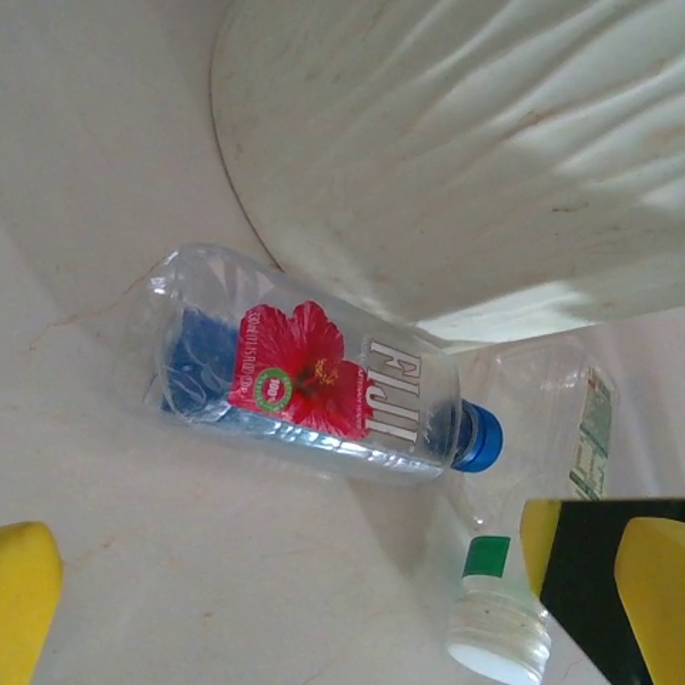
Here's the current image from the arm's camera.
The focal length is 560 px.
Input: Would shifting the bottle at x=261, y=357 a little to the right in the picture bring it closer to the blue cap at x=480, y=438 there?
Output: yes
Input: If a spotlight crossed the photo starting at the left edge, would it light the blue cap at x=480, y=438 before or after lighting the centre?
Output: after
